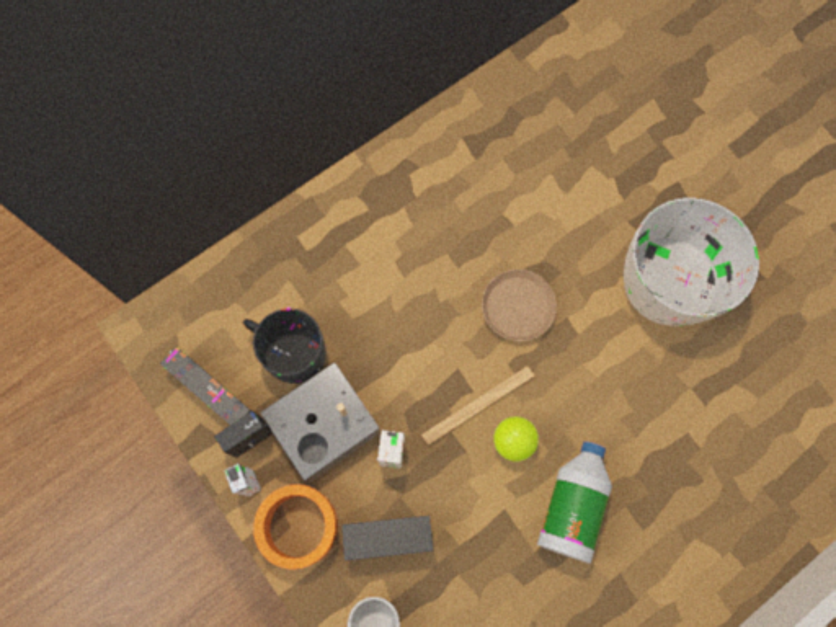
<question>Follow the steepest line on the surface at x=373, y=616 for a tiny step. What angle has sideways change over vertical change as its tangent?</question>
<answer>89 deg.</answer>
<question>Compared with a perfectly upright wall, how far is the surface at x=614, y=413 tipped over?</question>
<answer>90 deg.</answer>
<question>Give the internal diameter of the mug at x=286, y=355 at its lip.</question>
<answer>83 mm.</answer>
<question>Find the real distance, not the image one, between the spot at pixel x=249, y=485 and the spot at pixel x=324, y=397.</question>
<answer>143 mm.</answer>
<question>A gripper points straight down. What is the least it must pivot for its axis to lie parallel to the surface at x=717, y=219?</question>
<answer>4 deg.</answer>
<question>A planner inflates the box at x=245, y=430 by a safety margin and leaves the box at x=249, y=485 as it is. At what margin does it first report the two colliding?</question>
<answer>24 mm.</answer>
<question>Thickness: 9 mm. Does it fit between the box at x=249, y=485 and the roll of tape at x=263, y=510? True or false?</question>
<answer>True.</answer>
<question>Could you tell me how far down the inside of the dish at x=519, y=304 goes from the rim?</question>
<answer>13 mm.</answer>
